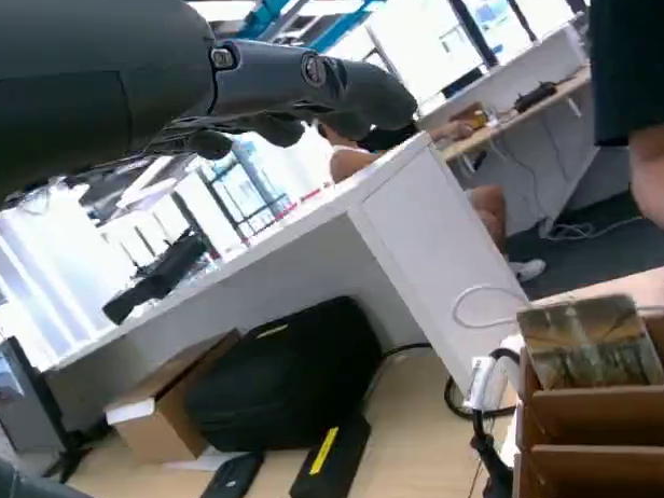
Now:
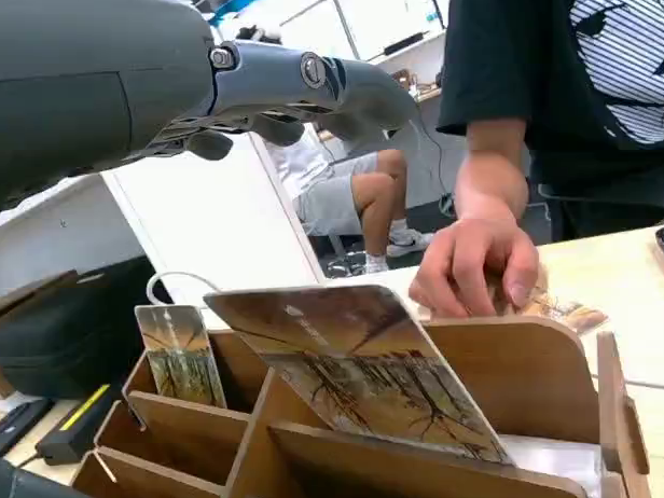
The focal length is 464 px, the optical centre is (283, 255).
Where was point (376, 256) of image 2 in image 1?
hidden
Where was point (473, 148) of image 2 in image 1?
[644, 154]
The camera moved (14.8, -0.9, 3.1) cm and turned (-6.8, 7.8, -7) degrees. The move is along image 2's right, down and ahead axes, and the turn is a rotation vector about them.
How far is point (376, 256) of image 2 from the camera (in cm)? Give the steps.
Match in image 1: hidden, so can't triangulate
Estimated depth ≈ 175.0 cm
